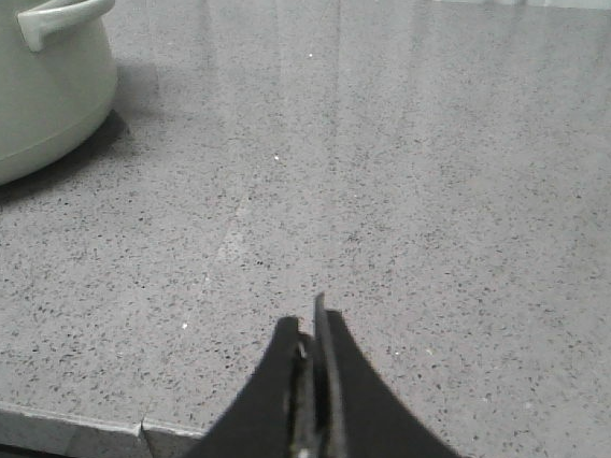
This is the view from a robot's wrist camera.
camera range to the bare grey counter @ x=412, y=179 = 398 millimetres.
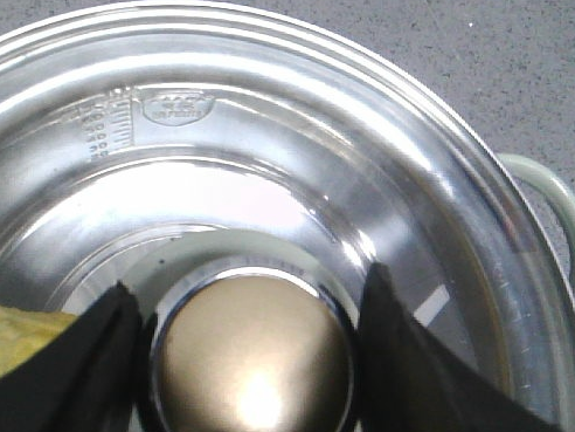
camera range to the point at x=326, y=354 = 108 millimetres.
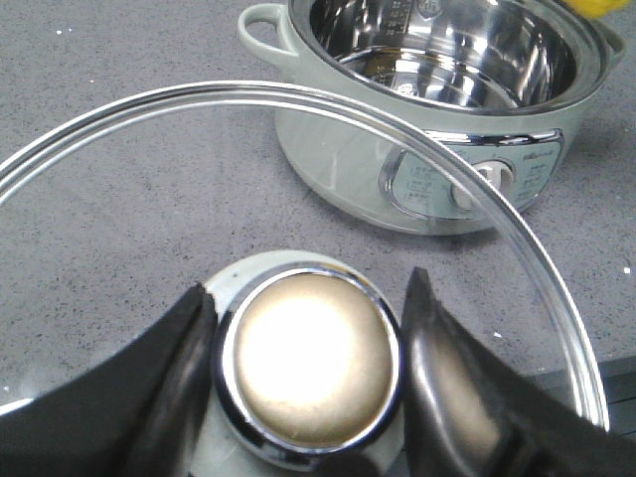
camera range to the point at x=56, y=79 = 490 millimetres.
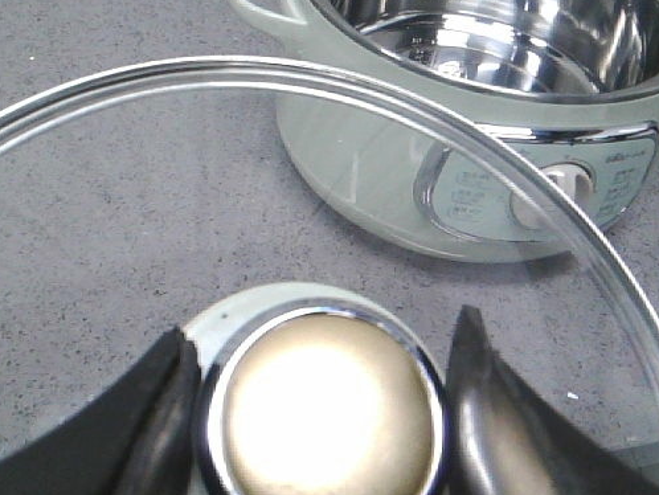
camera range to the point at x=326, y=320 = 110 millimetres.
